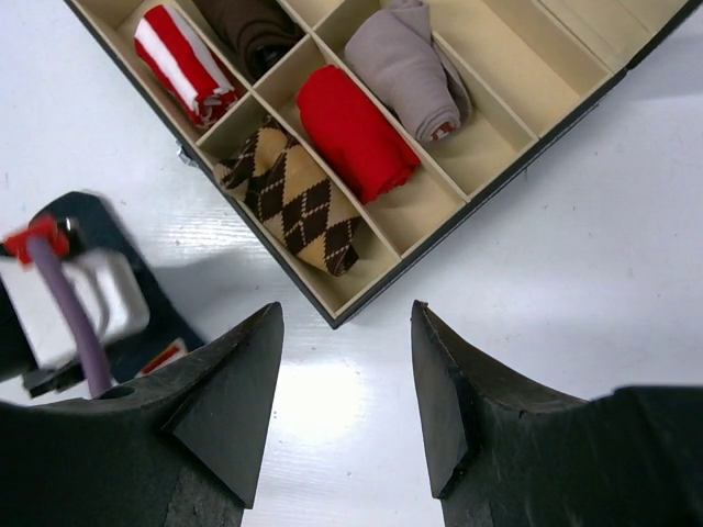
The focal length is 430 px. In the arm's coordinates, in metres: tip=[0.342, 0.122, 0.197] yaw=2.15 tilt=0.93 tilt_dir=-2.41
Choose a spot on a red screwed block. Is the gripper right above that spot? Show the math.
Red screwed block: at (45, 230)
Spot straight below the gripper: (404, 295)
Error right in the picture: about -0.141 m
Error up in the picture: about 0.034 m
Picture right, in the arm's axes = (cos(yaw), sin(yaw)) = (cos(2.15), sin(2.15)) = (-0.547, 0.837)
Picture up, in the arm's axes = (-sin(yaw), cos(yaw)) = (-0.837, -0.547)
Move = error right * picture right + error up * picture up = -0.141 * (-0.547, 0.837) + 0.034 * (-0.837, -0.547) = (0.049, -0.137) m
New position = tip + move = (0.342, 0.122) + (0.049, -0.137) = (0.391, -0.015) m
Length of the move = sqrt(0.049^2 + (-0.137)^2) = 0.145 m
Lined up (within 0.02 m)? 0.145 >= 0.02, so no
